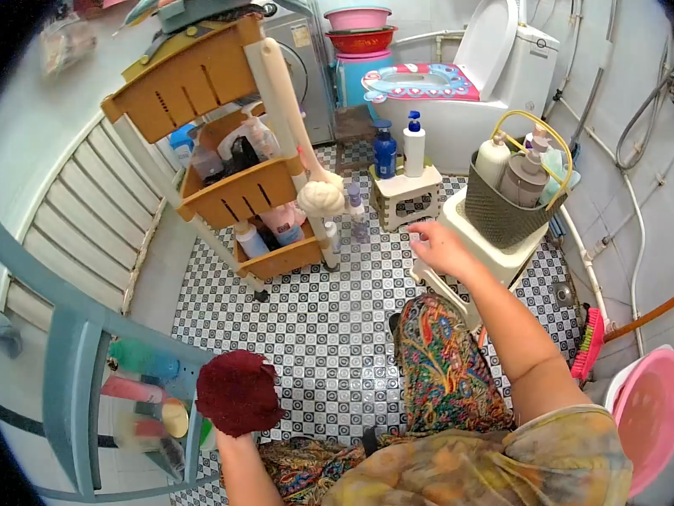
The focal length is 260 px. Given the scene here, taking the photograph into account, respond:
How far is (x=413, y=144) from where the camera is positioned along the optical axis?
72.9 centimetres

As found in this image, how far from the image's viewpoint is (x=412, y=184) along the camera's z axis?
33.32 inches

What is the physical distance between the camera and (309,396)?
28.88 inches

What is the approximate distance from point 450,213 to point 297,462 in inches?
24.36

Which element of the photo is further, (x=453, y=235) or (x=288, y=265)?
(x=288, y=265)

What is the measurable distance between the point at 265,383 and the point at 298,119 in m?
0.443

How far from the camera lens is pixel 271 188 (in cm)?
58.2

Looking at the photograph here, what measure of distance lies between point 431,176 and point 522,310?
2.241 ft

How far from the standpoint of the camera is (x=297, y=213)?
0.890 meters

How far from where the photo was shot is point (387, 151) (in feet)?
2.538

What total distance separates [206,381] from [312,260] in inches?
26.67

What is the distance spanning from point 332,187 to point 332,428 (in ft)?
2.244

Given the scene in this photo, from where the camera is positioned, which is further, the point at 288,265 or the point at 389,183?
the point at 288,265

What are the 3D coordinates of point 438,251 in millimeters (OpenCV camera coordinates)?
(145, -3, 352)

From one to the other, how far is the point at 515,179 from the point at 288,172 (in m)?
0.453

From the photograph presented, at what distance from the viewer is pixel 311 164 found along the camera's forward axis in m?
0.519

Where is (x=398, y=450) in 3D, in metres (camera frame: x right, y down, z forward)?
(0.082, 0.284, 0.287)

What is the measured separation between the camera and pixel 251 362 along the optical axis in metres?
0.364

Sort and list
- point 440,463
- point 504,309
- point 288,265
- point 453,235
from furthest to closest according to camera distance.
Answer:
point 288,265 > point 453,235 > point 504,309 > point 440,463

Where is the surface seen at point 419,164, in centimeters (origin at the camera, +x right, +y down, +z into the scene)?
(27.3, -30.1, 80.5)

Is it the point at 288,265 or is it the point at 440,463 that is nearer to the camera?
the point at 440,463

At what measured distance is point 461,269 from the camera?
1.068 ft

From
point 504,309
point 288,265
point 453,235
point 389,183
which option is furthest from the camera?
point 288,265
